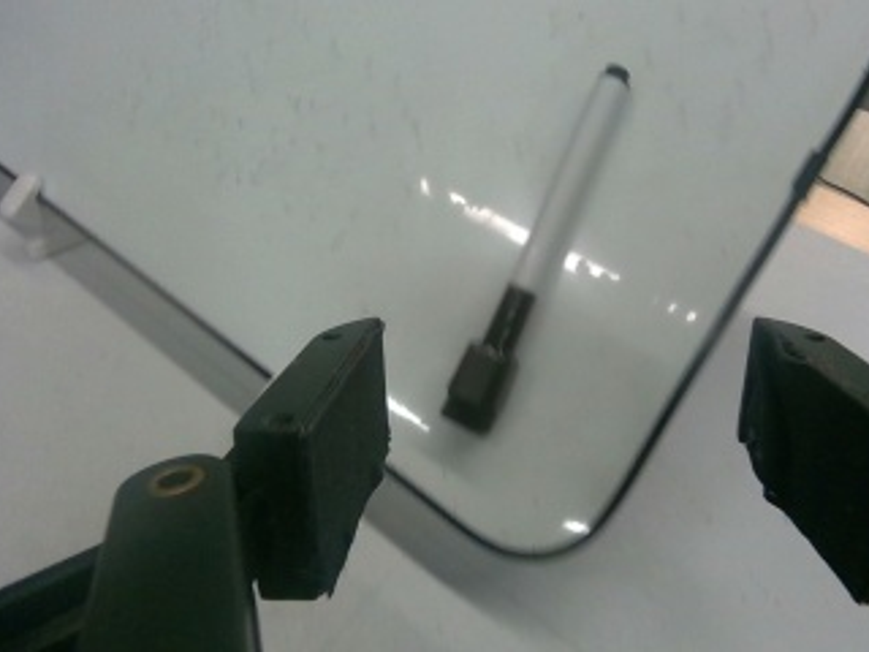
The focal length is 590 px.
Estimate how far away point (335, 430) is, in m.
0.077
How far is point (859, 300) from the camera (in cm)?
32.8
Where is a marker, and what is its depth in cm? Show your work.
Position in the image: (544, 251)
Edge pixels: (463, 424), (616, 67)
Apparent size = √((616 − 463)² + (424 − 67)²) = 388 px
Real size ≈ 12.4 cm
Distance from the camera = focal length × real size / apparent size = 590 × 12.4 / 388 = 18.9 cm
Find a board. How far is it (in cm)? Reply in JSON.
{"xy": [275, 134], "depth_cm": 22.7}
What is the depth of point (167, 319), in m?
0.258
